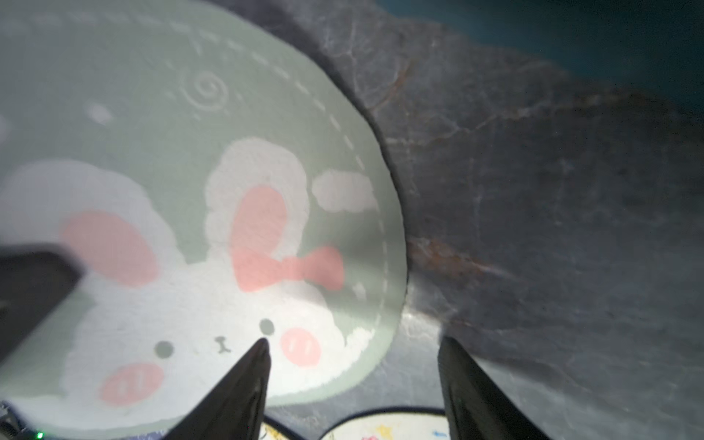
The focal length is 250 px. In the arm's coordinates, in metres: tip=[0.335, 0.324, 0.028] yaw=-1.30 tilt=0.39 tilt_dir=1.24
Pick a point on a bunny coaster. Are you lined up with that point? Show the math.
Bunny coaster: pixel (191, 228)
Going straight down, the gripper lands at: (362, 335)
Gap right in the picture ≈ -0.067 m
Gap up in the picture ≈ 0.042 m
Picture right, in the arm's axes = (cos(yaw), sin(yaw)) = (cos(-1.30), sin(-1.30)) = (0.267, -0.964)
Picture up, in the arm's axes = (-sin(yaw), cos(yaw)) = (0.964, 0.267)
Move = gap right · picture right + gap up · picture up = -0.067 · (0.267, -0.964) + 0.042 · (0.964, 0.267) = (0.023, 0.076) m
New position = tip + move = (0.335, 0.324) + (0.023, 0.076) = (0.358, 0.400) m
Distance to move = √(0.023² + 0.076²) = 0.079 m
Lined up (within 0.02 m)? 0.079 ≥ 0.02, so no
